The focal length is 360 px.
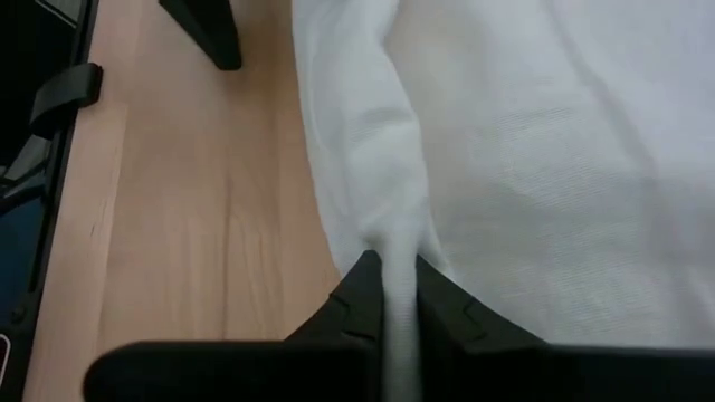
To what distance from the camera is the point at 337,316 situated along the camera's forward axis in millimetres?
66

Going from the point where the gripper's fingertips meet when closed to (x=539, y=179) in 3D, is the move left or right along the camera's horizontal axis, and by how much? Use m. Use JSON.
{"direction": "right", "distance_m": 0.039}

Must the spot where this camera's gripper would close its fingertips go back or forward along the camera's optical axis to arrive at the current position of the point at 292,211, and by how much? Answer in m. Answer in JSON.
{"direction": "forward", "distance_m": 0.025}

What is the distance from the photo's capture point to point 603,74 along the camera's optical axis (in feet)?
0.34

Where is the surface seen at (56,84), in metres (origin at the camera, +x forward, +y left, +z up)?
(0.211, 0.179, 0.070)

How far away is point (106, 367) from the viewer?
3.5cm

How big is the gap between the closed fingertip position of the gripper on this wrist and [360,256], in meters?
0.01

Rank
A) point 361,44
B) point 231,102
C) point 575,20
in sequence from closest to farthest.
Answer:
1. point 575,20
2. point 361,44
3. point 231,102

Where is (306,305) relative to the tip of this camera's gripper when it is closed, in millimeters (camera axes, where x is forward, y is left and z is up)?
(13, 29, -16)

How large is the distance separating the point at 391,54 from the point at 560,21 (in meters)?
0.06

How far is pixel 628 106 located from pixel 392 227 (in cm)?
7.3

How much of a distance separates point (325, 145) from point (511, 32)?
0.07 m

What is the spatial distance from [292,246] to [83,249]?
11.4cm

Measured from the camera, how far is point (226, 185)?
149mm

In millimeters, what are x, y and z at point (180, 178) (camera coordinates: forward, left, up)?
(159, 80, 11)

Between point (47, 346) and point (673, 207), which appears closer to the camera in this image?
point (673, 207)

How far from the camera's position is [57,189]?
0.19 metres

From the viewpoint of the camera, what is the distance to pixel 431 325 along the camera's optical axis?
0.233 ft

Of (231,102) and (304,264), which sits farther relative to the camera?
(231,102)

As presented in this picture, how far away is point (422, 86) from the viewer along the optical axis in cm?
12.6

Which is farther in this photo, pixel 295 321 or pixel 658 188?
pixel 295 321

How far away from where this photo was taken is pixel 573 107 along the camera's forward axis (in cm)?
10.4

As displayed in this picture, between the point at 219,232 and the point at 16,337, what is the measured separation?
4.70 inches

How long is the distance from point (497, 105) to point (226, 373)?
0.346ft

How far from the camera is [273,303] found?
12.7cm

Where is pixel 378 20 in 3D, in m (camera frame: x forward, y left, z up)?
(0.137, -0.007, 0.069)

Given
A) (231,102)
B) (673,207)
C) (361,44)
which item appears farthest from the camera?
(231,102)
